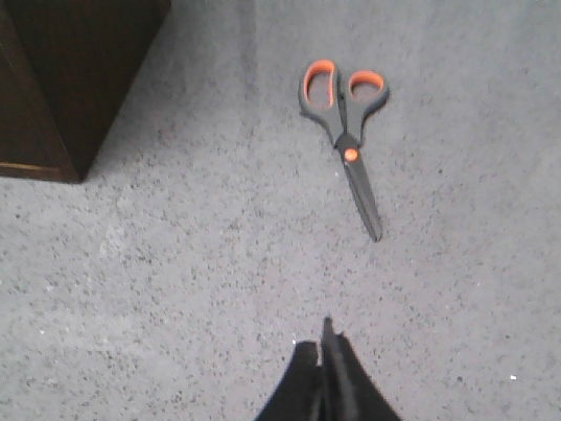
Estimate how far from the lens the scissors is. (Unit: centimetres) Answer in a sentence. It's 42.4 cm away.
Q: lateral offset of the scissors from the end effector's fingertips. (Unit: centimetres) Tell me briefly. Just about 1.7 cm right.
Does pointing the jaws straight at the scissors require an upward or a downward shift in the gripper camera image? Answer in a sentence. Nudge it up.
